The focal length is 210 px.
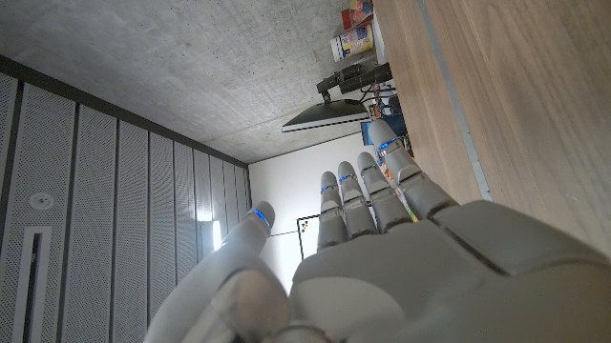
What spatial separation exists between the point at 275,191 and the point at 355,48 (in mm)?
1718

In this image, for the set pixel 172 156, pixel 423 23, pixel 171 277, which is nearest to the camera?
pixel 423 23

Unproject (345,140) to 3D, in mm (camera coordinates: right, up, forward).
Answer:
(436, 432, 2392)

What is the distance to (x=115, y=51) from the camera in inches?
40.07

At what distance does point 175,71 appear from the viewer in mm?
1185

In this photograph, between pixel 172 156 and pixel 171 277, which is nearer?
pixel 171 277

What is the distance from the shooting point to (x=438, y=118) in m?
0.33

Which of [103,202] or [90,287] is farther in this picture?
[103,202]

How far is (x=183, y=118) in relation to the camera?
159.6cm

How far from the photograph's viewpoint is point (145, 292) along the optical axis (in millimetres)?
1311

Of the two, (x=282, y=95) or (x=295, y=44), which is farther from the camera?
(x=282, y=95)

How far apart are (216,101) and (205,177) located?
764 mm

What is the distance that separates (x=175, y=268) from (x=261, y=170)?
53.52 inches

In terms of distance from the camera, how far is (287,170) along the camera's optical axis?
2520mm

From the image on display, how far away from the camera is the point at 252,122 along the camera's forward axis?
179.6cm

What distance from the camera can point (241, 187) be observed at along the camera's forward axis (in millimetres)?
2458

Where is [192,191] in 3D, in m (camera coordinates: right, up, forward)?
(-0.970, -0.078, 1.799)

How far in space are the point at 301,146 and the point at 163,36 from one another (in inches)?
62.23

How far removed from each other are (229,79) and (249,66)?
0.17 meters

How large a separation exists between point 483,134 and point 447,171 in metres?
0.12

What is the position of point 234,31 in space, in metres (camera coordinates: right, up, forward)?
(-0.348, 0.667, 1.021)

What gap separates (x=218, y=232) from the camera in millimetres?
1936

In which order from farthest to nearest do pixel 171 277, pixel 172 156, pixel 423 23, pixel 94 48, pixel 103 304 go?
pixel 172 156, pixel 171 277, pixel 103 304, pixel 94 48, pixel 423 23
